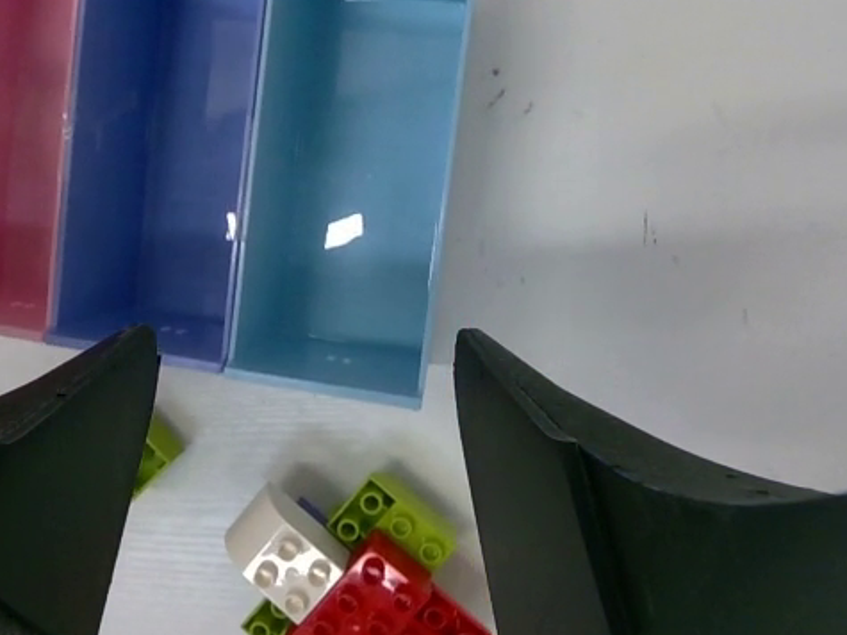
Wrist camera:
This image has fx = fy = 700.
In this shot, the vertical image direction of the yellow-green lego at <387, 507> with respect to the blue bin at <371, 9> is down.
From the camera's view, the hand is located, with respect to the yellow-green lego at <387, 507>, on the left.
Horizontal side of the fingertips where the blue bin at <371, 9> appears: right
